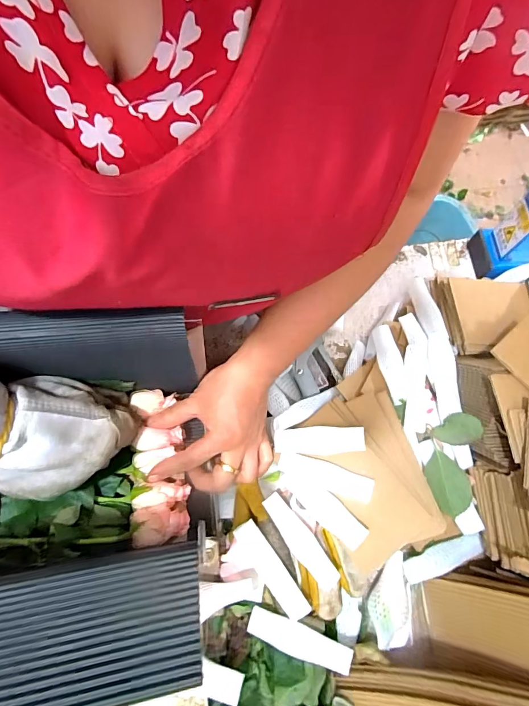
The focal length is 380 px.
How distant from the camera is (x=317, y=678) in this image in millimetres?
318

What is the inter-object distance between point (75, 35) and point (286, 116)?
0.080 meters

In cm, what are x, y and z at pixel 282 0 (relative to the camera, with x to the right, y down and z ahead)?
(0.6, -11.9, 12.8)

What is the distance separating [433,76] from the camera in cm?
16.6

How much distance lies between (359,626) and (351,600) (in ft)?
0.074

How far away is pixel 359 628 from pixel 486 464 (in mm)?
196

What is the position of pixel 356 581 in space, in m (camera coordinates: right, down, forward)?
(0.087, 0.213, 0.353)

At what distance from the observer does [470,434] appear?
0.368 m

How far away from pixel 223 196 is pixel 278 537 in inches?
11.98

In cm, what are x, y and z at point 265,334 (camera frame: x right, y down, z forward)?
(0.1, -1.7, 34.8)

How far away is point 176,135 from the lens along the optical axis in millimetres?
140

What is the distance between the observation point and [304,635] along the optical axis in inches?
12.93

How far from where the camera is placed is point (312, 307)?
0.327m

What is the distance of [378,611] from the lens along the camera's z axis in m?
0.339

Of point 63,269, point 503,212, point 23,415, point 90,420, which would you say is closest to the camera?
point 63,269

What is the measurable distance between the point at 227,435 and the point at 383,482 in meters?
0.152

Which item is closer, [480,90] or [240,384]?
[480,90]

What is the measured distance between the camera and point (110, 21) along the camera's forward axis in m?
0.141

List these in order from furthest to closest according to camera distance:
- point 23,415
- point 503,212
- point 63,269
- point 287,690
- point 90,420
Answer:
1. point 503,212
2. point 287,690
3. point 90,420
4. point 23,415
5. point 63,269

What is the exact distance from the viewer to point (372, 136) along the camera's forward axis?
0.174m

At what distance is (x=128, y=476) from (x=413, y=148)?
34.4 centimetres

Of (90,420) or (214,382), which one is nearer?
(90,420)

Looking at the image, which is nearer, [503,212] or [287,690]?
[287,690]
